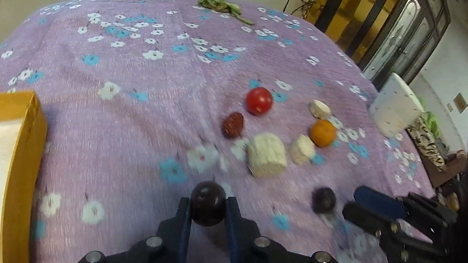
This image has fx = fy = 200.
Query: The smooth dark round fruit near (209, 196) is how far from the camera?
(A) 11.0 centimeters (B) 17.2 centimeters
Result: A
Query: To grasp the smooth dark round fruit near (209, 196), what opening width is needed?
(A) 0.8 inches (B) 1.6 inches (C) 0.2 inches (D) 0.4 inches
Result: A
